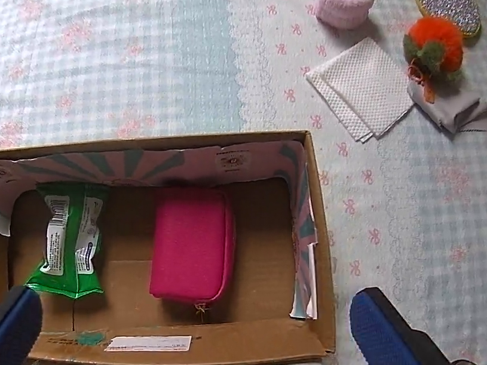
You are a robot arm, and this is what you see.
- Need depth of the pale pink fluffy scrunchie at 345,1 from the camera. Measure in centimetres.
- Around 33.0cm.
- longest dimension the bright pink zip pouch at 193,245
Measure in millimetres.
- It measures roughly 97mm.
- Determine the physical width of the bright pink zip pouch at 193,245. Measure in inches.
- I'd estimate 2.6in.
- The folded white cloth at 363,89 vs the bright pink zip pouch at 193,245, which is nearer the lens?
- That would be the bright pink zip pouch.
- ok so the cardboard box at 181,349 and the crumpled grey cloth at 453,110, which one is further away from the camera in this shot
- the crumpled grey cloth
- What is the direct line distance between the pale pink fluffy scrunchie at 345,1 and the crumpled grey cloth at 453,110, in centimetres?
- That's roughly 16.4cm.
